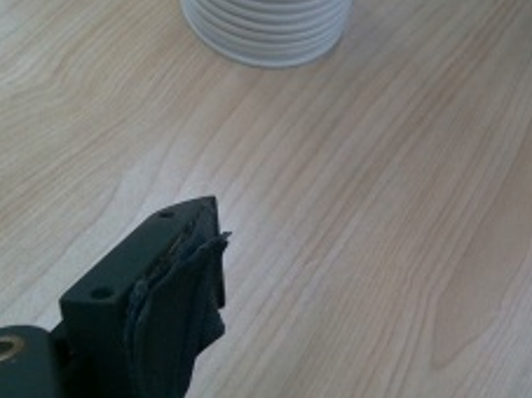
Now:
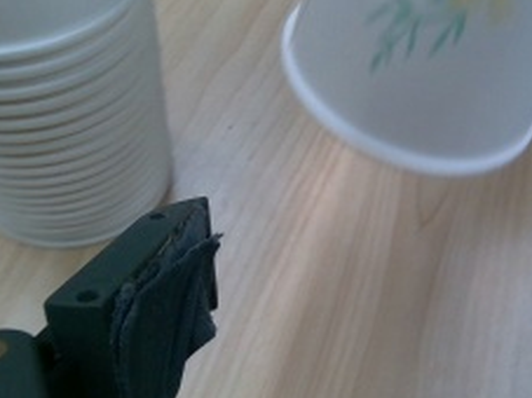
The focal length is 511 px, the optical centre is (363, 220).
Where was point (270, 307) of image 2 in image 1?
[409, 158]
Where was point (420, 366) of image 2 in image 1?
[531, 243]
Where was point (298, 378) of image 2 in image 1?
[423, 220]
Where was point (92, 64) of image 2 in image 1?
out of view
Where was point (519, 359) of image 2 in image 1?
out of view
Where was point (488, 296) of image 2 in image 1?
out of view
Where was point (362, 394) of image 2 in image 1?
[475, 250]
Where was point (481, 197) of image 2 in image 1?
out of view
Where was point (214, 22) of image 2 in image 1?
out of view
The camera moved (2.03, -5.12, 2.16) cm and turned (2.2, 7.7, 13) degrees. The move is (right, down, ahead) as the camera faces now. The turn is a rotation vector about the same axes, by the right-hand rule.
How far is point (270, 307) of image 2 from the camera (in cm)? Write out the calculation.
Match in image 1: (409, 158)
Lens distortion: small
Without the rotation = (409, 158) rotated by (-2.2, -7.7, -13) degrees = (328, 177)
Disparity in y = 177 - 307 = -130 px
Pixels from centre = 177 - 220 = -43 px
Depth = (focal length * move down - pixels from centre * move ahead) / disparity = (511 * (-5.12) - (-43) * 2.16) / (-130) = (-2616.32 - (-92.88)) / (-130) = -2523.44 / (-130) = 19.4 cm
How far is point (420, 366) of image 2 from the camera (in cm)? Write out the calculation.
Match in image 1: (531, 243)
Lens distortion: small
Without the rotation = (531, 243) rotated by (-2.2, -7.7, -13) degrees = (461, 232)
Disparity in y = 232 - 366 = -134 px
Pixels from centre = 232 - 220 = 12 px
Depth = (focal length * move down - pixels from centre * move ahead) / disparity = (511 * (-5.12) - 12 * 2.16) / (-134) = (-2616.32 - 25.92) / (-134) = -2642.24 / (-134) = 19.7 cm
